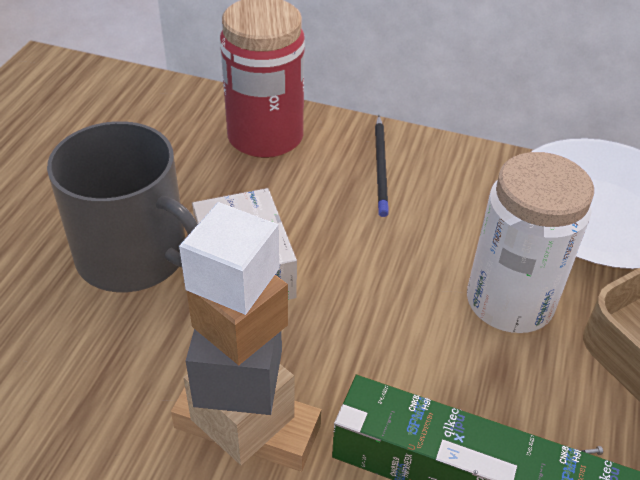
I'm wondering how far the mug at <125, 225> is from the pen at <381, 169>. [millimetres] 250 mm
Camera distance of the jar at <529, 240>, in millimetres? 522 mm
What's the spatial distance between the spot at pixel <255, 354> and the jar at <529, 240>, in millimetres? 204 mm
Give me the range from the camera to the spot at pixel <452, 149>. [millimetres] 750 mm
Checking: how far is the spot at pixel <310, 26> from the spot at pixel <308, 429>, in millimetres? 719 mm
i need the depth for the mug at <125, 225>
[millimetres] 567 mm
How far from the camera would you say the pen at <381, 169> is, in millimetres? 713 mm
